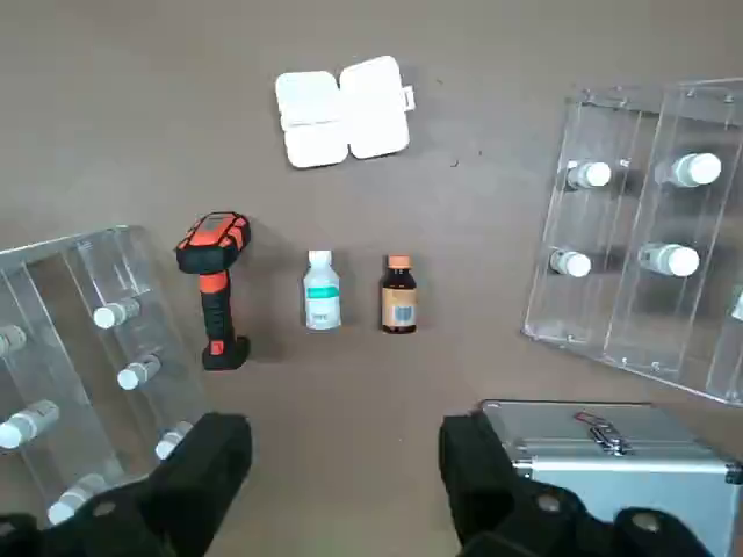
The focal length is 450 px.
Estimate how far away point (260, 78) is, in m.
0.559
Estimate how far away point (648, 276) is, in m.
0.587
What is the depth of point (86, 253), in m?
0.602
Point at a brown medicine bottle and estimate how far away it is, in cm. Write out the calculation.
Location: (398, 295)
Edge pixels: (398, 255), (398, 333)
Size in pixels = 333 - 255 = 78 px
Actual size ~ 9.8 cm
Depth = focal length * actual size / size in pixels = 450 * 9.8 / 78 = 56.5 cm
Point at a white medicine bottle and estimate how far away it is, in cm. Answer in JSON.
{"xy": [322, 290], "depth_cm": 56.1}
